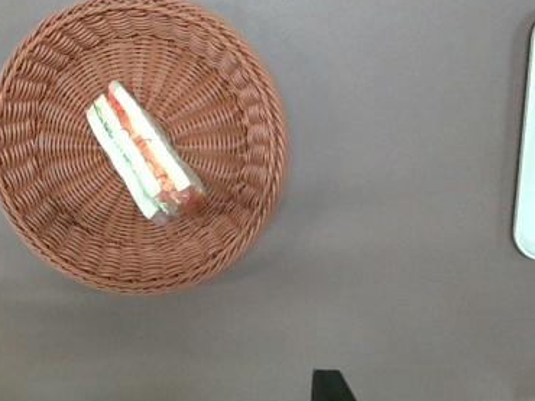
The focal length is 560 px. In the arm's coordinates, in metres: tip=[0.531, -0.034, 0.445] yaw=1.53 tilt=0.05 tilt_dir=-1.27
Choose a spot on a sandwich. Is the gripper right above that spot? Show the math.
Sandwich: at (165, 187)
Where the gripper would land: (194, 189)
Error right in the image ≈ -0.024 m
Error up in the image ≈ 0.003 m
Image right, in the arm's axes = (cos(yaw), sin(yaw)) = (cos(1.53), sin(1.53)) = (0.041, 0.999)
Image up, in the arm's axes = (-sin(yaw), cos(yaw)) = (-0.999, 0.041)
Move = error right × image right + error up × image up = -0.024 × (0.041, 0.999) + 0.003 × (-0.999, 0.041) = (-0.004, -0.024) m
Goal = tip + move = (0.531, -0.034) + (-0.004, -0.024) = (0.527, -0.058) m
Length of the move = √((-0.004)² + (-0.024)²) = 0.024 m
Lined up (within 0.02 m)? 0.024 ≥ 0.02, so no
